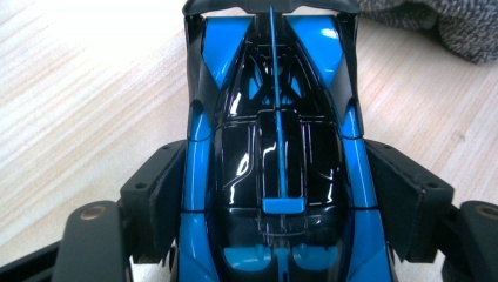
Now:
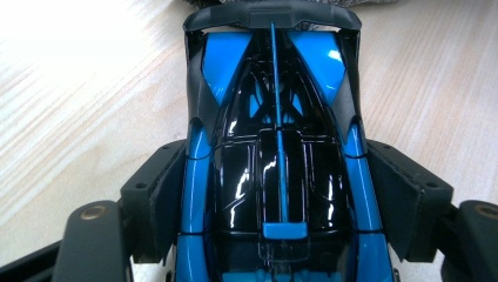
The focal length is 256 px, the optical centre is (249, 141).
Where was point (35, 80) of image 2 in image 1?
[156, 10]
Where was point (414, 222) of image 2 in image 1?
on the gripper
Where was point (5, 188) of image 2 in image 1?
[136, 94]
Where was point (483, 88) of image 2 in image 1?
out of view
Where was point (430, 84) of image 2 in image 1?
out of view
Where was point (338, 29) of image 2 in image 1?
moved
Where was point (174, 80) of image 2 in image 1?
hidden
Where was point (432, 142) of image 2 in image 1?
out of view
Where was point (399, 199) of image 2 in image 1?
on the gripper
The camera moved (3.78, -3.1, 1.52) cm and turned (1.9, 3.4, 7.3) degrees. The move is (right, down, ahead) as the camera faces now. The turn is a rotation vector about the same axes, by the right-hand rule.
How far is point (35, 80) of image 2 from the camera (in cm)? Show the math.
In image 1: (156, 10)
Lens distortion: small
Without the rotation = (156, 10) rotated by (-1.9, -3.4, -7.3) degrees = (124, 31)
Parallax in x = 124 - 35 = 89 px
Pixels from centre = 124 - 249 = -125 px
Depth = (focal length · move right - pixels from centre · move ahead) / parallax = (256 · 3.78 - (-125) · 1.52) / 89 = (967.68 - (-190)) / 89 = 1157.68 / 89 = 13.0 cm
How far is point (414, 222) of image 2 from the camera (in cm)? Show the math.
In image 1: it moves with the camera, so can't triangulate
Depth ≈ 6.3 cm
